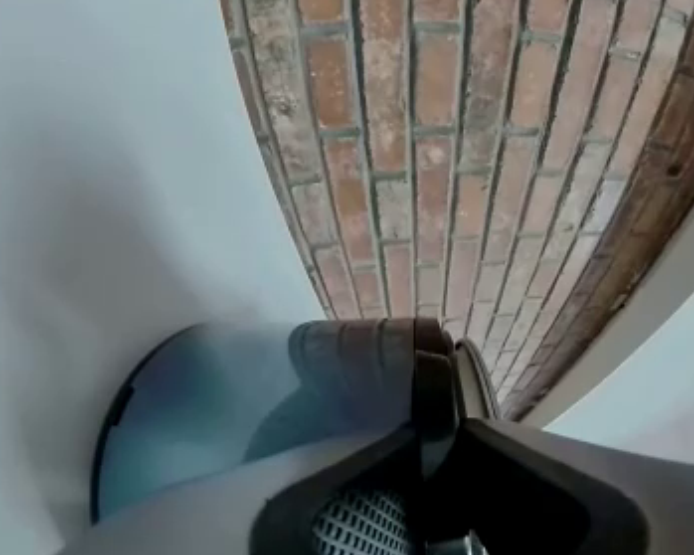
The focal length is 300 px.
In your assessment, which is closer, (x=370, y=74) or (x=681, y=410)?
(x=370, y=74)

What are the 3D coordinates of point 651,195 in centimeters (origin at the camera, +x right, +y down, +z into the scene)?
(48.7, -14.1, 32.1)

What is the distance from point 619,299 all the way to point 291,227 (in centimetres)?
73.5

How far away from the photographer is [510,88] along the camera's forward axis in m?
0.277

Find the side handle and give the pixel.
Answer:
(378, 355)

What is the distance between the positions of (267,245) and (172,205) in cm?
17.3

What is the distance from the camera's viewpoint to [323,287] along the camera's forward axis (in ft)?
1.913

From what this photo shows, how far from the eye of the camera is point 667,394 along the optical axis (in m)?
0.688

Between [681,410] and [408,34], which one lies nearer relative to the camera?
[408,34]

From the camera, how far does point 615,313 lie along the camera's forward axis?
537 mm

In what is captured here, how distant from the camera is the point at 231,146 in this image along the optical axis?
0.313 m

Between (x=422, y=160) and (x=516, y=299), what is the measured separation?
37.6cm

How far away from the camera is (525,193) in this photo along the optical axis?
14.80 inches

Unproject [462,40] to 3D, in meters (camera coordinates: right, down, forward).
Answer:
(0.105, -0.254, 0.253)

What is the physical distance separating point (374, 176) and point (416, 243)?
0.450 feet

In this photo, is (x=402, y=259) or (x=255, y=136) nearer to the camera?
(x=255, y=136)

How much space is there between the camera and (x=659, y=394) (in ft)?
2.227

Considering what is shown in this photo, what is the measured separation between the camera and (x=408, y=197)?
41.3 centimetres
